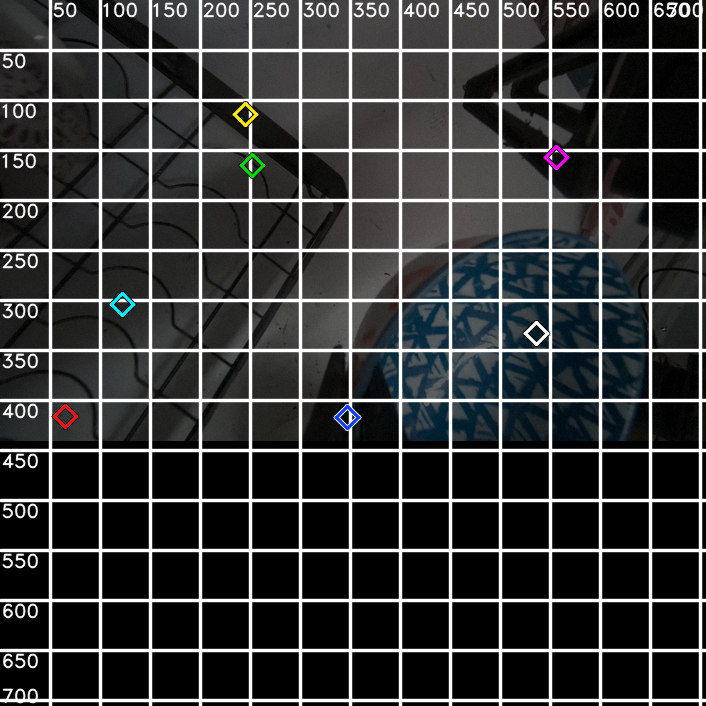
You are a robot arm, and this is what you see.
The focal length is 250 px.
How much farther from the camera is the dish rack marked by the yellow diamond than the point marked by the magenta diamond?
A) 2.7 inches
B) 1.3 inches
A

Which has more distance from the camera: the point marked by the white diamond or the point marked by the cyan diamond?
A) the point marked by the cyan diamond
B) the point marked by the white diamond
A

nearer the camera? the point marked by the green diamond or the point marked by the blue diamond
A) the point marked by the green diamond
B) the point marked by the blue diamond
B

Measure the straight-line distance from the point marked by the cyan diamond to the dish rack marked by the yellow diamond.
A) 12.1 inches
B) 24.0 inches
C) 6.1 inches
C

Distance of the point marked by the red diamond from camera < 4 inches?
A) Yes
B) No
B

